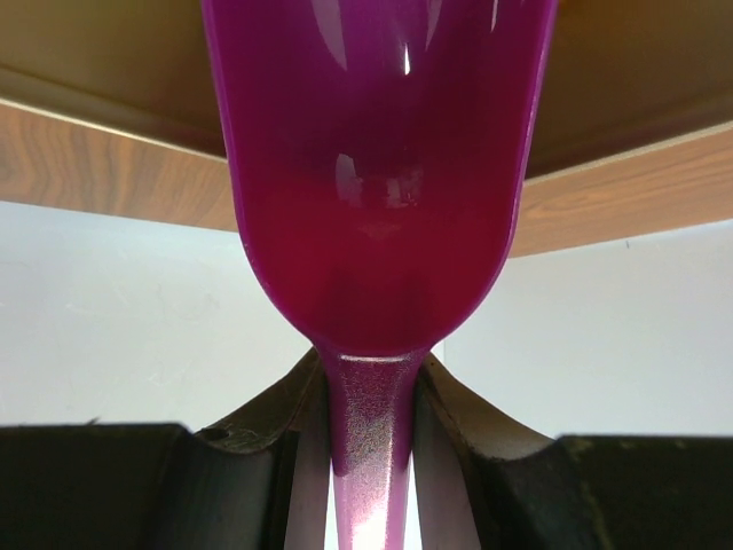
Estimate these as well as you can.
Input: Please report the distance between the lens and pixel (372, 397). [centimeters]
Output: 10.6 centimeters
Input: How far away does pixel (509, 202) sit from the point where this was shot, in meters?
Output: 0.092 meters
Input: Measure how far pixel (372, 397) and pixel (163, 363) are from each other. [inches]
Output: 16.3 inches
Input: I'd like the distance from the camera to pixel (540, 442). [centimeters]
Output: 3.9 centimeters
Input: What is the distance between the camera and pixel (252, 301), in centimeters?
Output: 51.2 centimeters
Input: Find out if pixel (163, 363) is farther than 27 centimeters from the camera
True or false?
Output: True
